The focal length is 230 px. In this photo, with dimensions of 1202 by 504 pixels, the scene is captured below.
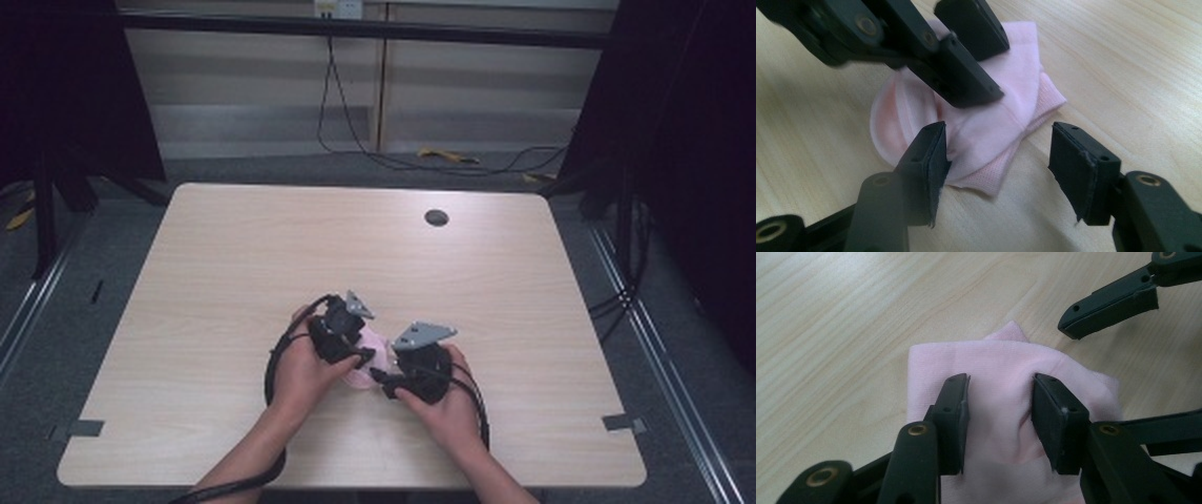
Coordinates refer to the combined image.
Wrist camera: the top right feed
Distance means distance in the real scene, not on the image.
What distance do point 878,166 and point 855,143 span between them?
2.0cm

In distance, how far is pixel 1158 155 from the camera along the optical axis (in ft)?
0.392

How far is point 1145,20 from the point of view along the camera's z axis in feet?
0.567

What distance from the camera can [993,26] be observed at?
117mm

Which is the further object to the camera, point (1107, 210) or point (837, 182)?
point (837, 182)

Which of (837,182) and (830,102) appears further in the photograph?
(830,102)

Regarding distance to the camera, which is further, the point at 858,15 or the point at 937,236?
the point at 937,236

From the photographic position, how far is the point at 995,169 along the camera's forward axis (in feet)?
0.353

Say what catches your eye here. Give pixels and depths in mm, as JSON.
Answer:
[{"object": "cloth", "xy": [982, 137], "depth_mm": 111}]

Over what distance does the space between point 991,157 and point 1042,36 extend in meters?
0.103

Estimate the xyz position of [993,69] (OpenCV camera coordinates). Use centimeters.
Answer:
(0.8, -3.1, 12.7)

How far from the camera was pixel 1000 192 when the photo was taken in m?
0.110

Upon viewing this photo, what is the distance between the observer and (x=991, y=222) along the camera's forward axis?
103 millimetres

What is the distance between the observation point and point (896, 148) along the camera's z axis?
0.118m

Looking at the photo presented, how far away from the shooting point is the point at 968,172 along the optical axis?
0.107m

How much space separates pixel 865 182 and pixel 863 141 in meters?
0.068

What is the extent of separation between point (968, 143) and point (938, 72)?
36 millimetres

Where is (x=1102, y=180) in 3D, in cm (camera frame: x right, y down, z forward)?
(3.6, 1.6, 6.7)
